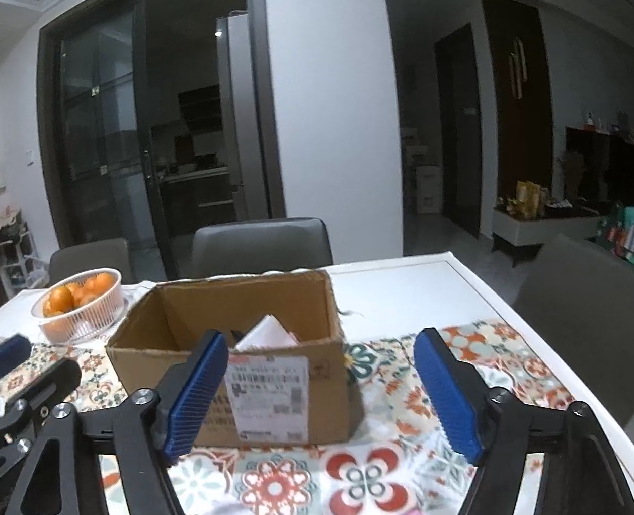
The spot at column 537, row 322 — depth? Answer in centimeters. Its depth is about 46.6 centimeters.
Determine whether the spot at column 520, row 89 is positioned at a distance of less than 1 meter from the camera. nope
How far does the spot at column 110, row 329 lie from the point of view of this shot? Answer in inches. Roughly 21.4 inches from the viewpoint.
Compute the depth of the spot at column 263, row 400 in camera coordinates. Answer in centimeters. The spot at column 263, row 400 sits about 26.4 centimeters away.
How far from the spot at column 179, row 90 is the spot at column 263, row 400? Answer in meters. Approximately 3.810 meters.
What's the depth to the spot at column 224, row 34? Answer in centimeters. Somewhere near 138.4 centimeters.
